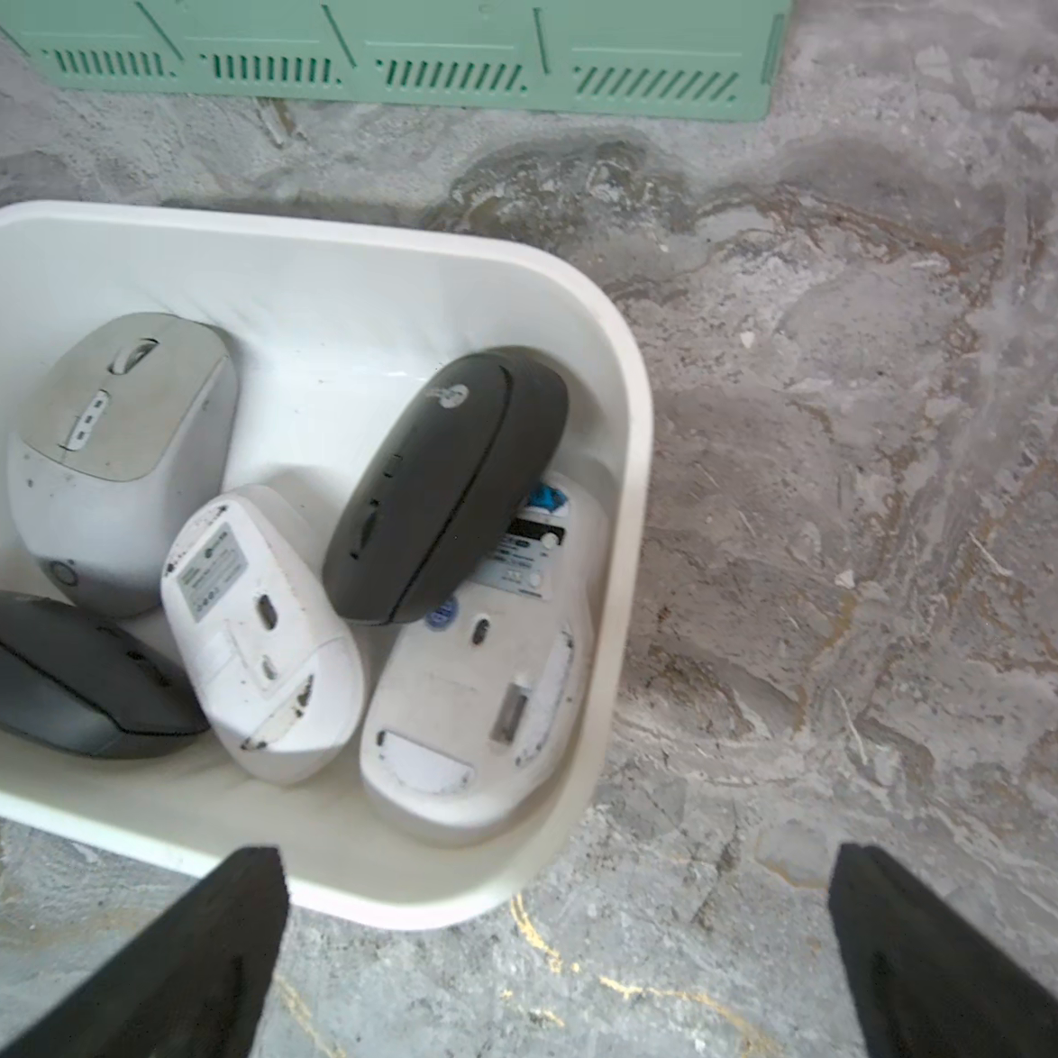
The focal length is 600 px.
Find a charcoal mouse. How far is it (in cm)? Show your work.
Location: (41, 673)
Edges: (27, 739), (78, 606)
Apparent span = sqrt((78 - 27)^2 + (739 - 606)^2) = 142 px
Physical span ≈ 4.2 cm
Depth = focal length * physical span / apparent span = 600 * 4.2 / 142 = 17.7 cm
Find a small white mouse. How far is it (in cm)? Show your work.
Location: (261, 637)
Edges: (202, 507), (321, 768)
Apparent span = sqrt((321 - 202)^2 + (768 - 507)^2) = 287 px
Physical span ≈ 9.2 cm
Depth = focal length * physical span / apparent span = 600 * 9.2 / 287 = 19.2 cm
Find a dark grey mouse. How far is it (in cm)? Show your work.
Location: (451, 488)
Edges: (354, 623), (532, 356)
Apparent span = sqrt((532 - 354)^2 + (623 - 356)^2) = 321 px
Physical span ≈ 9.2 cm
Depth = focal length * physical span / apparent span = 600 * 9.2 / 321 = 17.2 cm
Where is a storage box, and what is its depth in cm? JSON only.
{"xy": [577, 308], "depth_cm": 16.5}
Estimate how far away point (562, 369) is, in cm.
19.3
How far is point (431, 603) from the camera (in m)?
0.173
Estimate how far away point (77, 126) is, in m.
0.286
